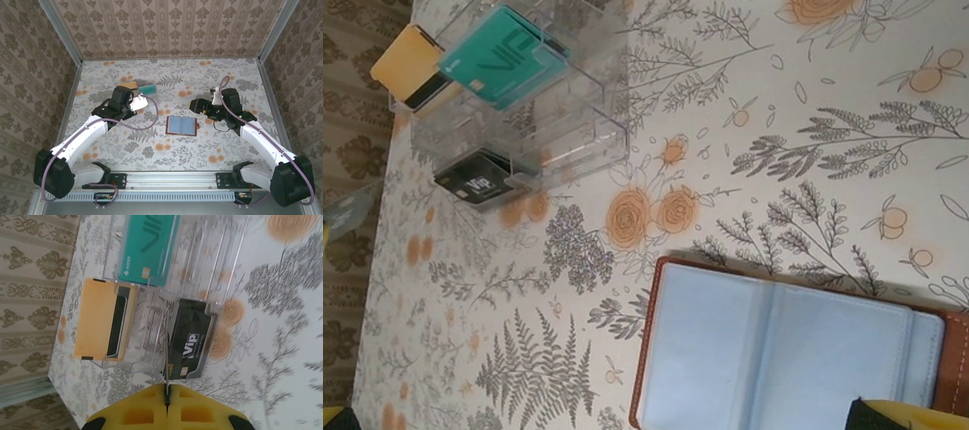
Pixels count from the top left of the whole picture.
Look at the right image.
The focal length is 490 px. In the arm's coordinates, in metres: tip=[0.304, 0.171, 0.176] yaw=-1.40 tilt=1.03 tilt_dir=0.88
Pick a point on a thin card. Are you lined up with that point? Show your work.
Thin card: pixel (351, 205)
Spot straight below the gripper: (887, 395)
Error right in the picture: about -0.296 m
Error up in the picture: about 0.132 m
Picture right, in the arm's axes = (cos(yaw), sin(yaw)) = (cos(-1.40), sin(-1.40)) = (0.170, -0.985)
Picture up, in the arm's axes = (-sin(yaw), cos(yaw)) = (0.985, 0.170)
Move = error right * picture right + error up * picture up = -0.296 * (0.170, -0.985) + 0.132 * (0.985, 0.170) = (0.080, 0.314) m
Goal = tip + move = (0.304, 0.171) + (0.080, 0.314) = (0.384, 0.485) m
Distance to move = sqrt(0.080^2 + 0.314^2) = 0.324 m
Lined up (within 0.02 m)? 0.324 >= 0.02, so no
